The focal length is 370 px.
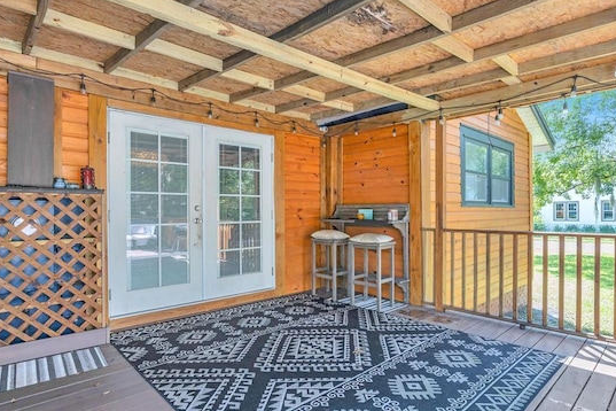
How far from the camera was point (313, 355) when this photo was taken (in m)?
2.82

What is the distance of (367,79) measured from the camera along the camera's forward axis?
3.41 meters

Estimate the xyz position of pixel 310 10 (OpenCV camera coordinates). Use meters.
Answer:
(0.02, -1.22, 2.35)

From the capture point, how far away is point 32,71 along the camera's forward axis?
3.15m

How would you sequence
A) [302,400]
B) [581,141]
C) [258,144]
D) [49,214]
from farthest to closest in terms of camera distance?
[581,141] → [258,144] → [49,214] → [302,400]

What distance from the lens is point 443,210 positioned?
4.06 meters

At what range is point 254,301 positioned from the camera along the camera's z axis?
14.7 ft

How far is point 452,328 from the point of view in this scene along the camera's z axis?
3.40 m

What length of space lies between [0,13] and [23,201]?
1.31 m

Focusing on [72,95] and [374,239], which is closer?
[72,95]

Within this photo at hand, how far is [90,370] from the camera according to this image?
2665 mm

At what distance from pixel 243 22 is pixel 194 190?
2013mm

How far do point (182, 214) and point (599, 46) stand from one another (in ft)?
13.0

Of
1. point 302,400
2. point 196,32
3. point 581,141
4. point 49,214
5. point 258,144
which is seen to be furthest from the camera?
point 581,141

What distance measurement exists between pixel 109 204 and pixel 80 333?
1147 mm

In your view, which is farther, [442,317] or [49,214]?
[442,317]

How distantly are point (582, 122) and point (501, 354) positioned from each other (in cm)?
963

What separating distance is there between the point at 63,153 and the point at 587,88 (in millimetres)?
4627

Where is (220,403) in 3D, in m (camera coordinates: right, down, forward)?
(-0.51, 1.17, 2.15)

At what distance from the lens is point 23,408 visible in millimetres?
2167

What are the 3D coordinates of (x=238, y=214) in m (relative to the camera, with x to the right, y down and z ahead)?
(-0.83, 0.11, 4.42)

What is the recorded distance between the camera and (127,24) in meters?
2.61

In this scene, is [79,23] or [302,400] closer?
[302,400]
